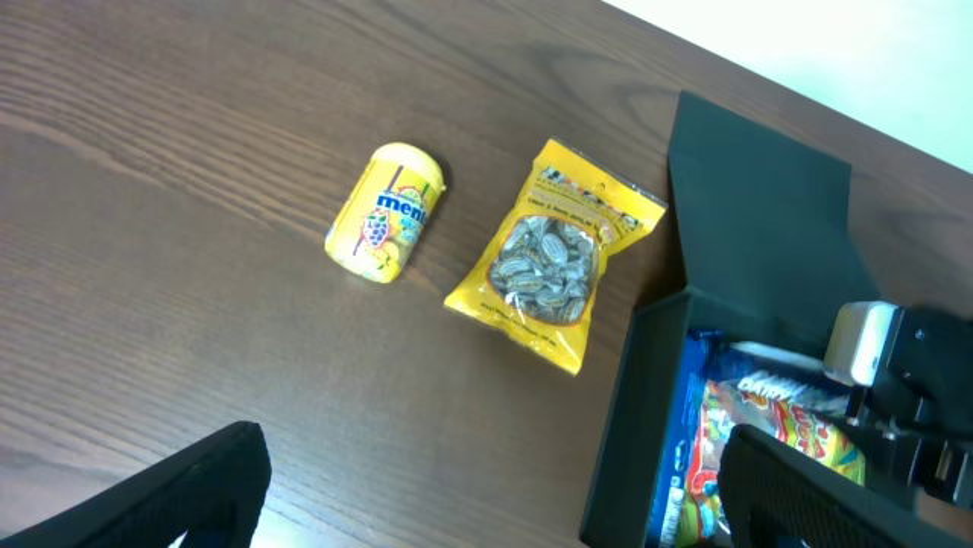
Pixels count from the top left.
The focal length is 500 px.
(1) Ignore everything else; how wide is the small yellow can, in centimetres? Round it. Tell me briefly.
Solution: In reality, the small yellow can is 6cm wide.
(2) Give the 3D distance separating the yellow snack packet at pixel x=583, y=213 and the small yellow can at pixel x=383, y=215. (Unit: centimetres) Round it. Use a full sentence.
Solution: The vector from the yellow snack packet at pixel x=583, y=213 to the small yellow can at pixel x=383, y=215 has a length of 15cm.
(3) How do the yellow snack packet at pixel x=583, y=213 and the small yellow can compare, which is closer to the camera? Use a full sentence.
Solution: When the yellow snack packet at pixel x=583, y=213 and the small yellow can are compared by distance to the camera, the closer is the small yellow can.
